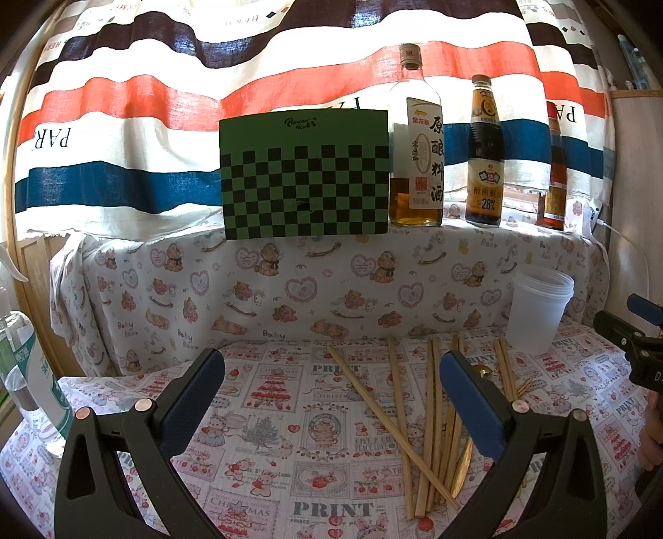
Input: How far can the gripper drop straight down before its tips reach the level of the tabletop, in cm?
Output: The tool tip's height over the tabletop is 11.2 centimetres.
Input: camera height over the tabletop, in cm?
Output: The lens's height over the tabletop is 18.7 centimetres.
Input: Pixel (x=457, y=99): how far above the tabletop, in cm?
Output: Pixel (x=457, y=99) is 34.4 centimetres above the tabletop.
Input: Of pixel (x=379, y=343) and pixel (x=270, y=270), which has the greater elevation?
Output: Of pixel (x=379, y=343) and pixel (x=270, y=270), pixel (x=270, y=270) is higher.
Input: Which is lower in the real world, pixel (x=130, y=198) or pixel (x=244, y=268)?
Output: The one that's lower is pixel (x=244, y=268).
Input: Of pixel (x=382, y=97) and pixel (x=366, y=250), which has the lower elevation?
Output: Of pixel (x=382, y=97) and pixel (x=366, y=250), pixel (x=366, y=250) is lower.
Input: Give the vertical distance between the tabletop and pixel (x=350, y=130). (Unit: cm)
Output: Measured up from the tabletop, pixel (x=350, y=130) is at 25.1 centimetres.
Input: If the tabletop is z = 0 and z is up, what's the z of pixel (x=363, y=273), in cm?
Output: Pixel (x=363, y=273) is 9.7 centimetres above the tabletop.
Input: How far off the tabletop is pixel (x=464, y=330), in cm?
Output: Measured up from the tabletop, pixel (x=464, y=330) is at 0.0 centimetres.
